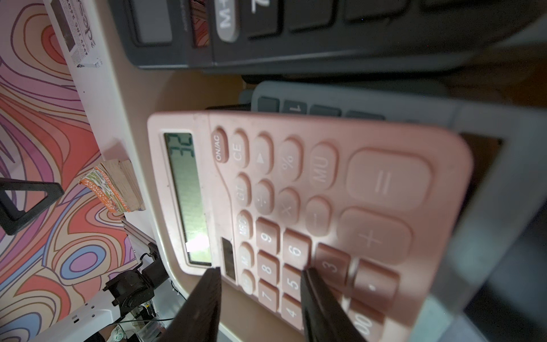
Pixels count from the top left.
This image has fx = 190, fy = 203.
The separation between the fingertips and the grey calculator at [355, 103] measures 3 inches.
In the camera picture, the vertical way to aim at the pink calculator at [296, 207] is up.
